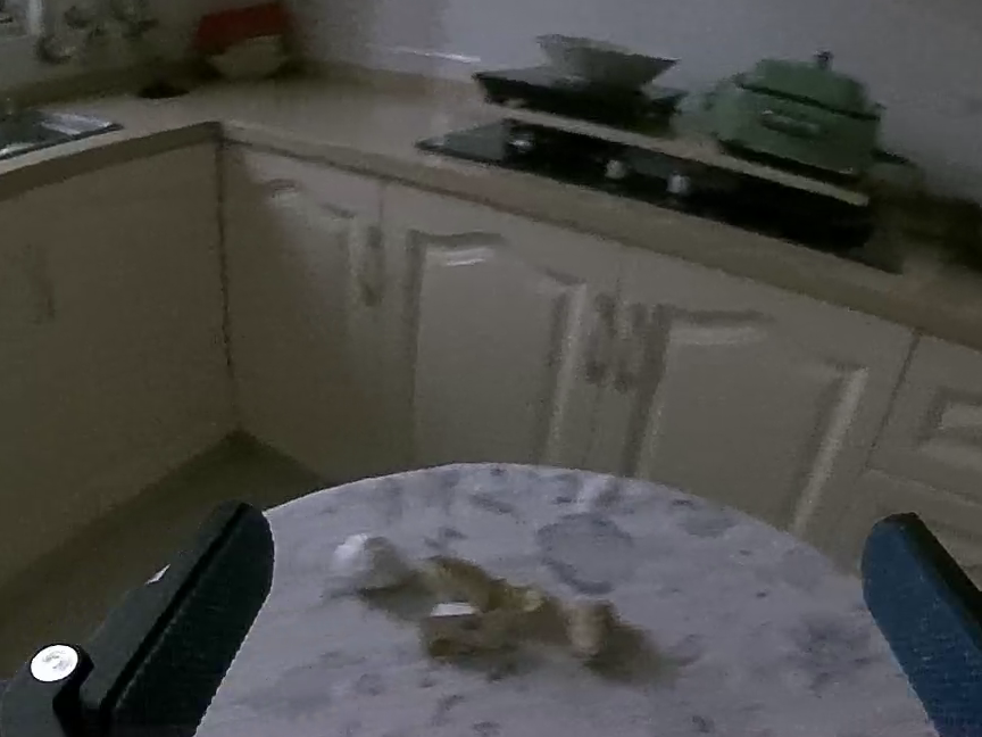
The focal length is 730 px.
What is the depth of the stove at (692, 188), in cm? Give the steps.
Actual size: about 78.9 cm
Edge pixels: (465, 129), (898, 242)
Size in the image = sqrt((898 - 465)^2 + (242 - 129)^2) = 448 px
Depth = focal length * actual size / size in the image = 730 * 78.9 / 448 = 128.6 cm
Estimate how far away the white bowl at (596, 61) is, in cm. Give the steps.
Actual size: about 21.1 cm
Edge pixels: (540, 48), (656, 77)
Size in the image = sqrt((656 - 540)^2 + (77 - 48)^2) = 120 px
Depth = focal length * actual size / size in the image = 730 * 21.1 / 120 = 128.4 cm
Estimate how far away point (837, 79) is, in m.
1.02
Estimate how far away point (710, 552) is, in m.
0.47
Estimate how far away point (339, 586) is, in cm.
39.1
